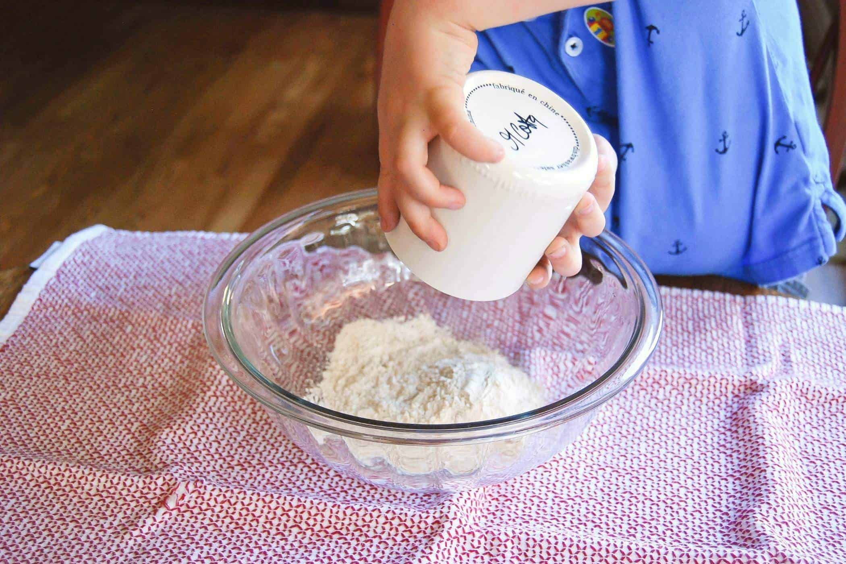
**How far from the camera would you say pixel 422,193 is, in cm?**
46.9 cm

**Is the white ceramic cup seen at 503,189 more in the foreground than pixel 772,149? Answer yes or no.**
yes

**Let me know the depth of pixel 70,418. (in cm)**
58.5 cm

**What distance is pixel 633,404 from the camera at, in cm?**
59.3 cm

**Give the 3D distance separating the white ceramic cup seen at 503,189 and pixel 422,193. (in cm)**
3.6 cm

